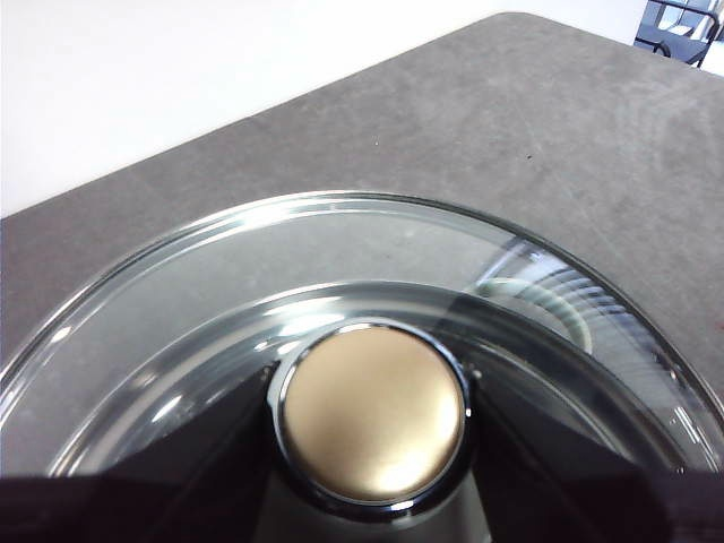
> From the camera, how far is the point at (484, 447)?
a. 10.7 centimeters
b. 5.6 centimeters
a
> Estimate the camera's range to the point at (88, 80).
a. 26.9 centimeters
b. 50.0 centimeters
b
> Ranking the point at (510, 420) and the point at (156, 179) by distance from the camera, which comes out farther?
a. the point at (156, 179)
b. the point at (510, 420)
a
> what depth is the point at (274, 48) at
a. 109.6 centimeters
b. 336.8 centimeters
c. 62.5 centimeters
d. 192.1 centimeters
c
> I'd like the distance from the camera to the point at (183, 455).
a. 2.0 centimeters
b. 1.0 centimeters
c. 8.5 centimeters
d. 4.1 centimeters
c
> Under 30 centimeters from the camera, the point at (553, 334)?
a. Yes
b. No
a
